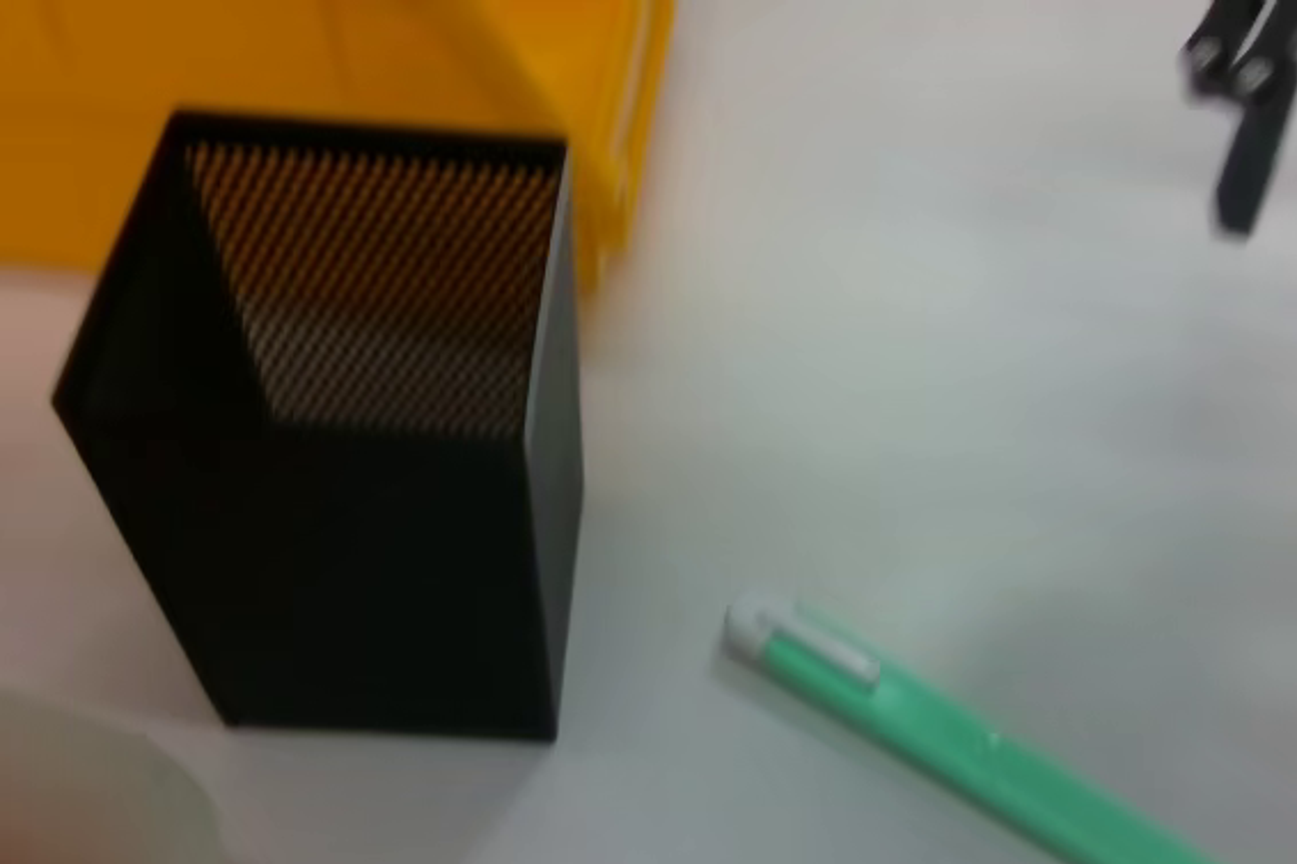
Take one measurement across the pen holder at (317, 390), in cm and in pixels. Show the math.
Physical size ≈ 12.3 cm
Edges: (304, 724), (334, 127)
Apparent size = sqrt((334 - 304)^2 + (724 - 127)^2) = 598 px
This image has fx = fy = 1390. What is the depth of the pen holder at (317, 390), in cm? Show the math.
Depth = focal length * physical size / apparent size = 1390 * 12.3 / 598 = 28.6 cm
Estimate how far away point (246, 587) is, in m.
0.254
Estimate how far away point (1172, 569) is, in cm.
34.3
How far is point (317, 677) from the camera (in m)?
0.283
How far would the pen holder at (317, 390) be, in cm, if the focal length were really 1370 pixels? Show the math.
Depth = focal length * physical size / apparent size = 1370 * 12.3 / 598 = 28.2 cm
